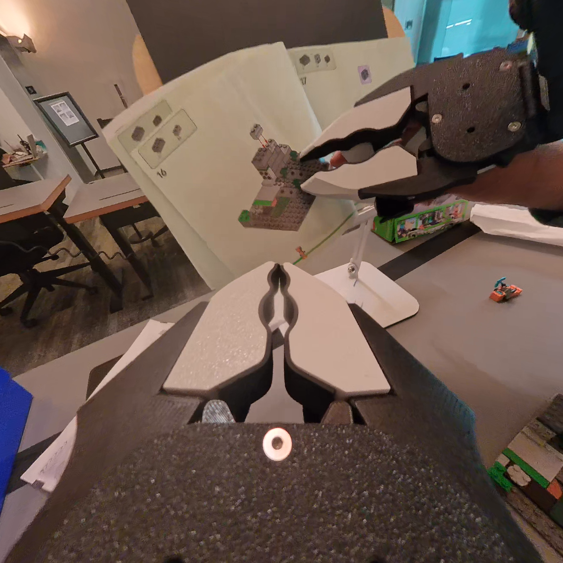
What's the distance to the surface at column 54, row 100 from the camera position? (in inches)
67.8

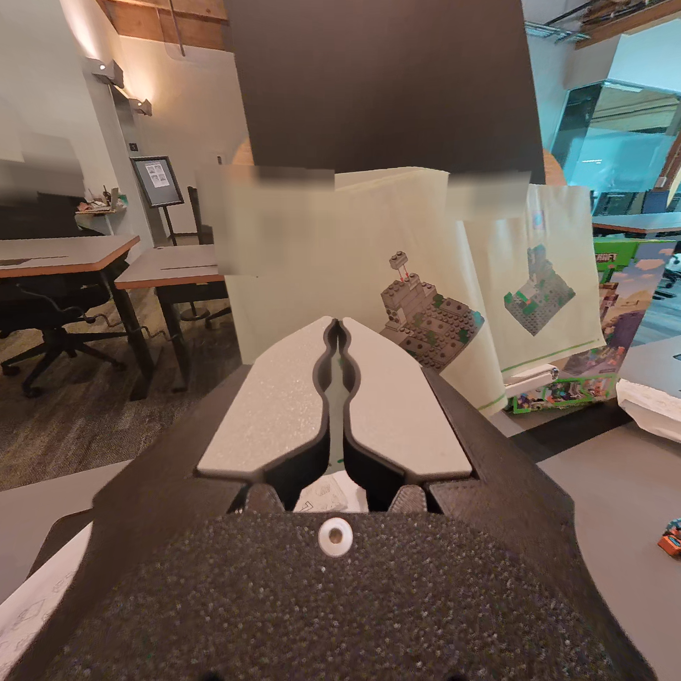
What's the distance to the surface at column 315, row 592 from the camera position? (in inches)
1.7

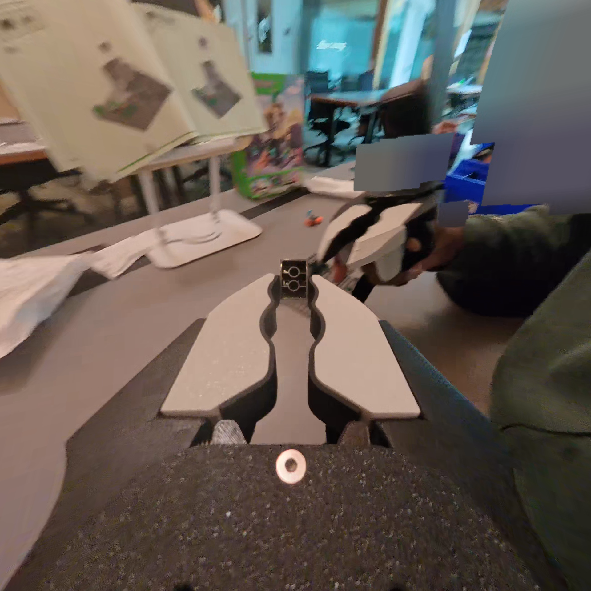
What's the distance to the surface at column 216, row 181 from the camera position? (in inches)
20.9

